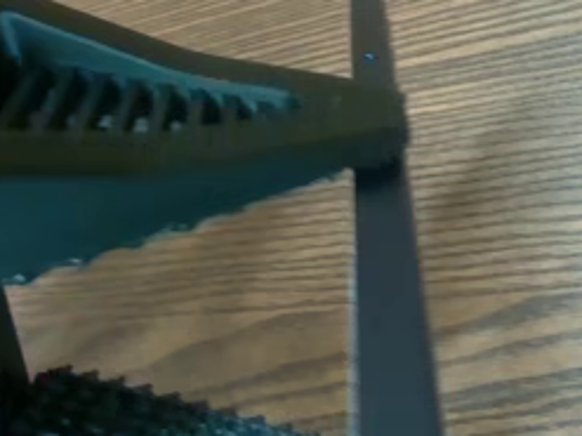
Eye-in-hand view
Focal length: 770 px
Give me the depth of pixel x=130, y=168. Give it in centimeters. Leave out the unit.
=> 9.1
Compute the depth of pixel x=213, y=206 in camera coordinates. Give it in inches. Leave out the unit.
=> 3.8
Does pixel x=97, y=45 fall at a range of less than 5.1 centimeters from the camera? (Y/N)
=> N
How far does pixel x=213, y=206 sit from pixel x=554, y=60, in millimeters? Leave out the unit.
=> 206
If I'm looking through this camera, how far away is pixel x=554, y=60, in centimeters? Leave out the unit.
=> 26.6
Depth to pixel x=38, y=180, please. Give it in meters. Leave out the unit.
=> 0.085
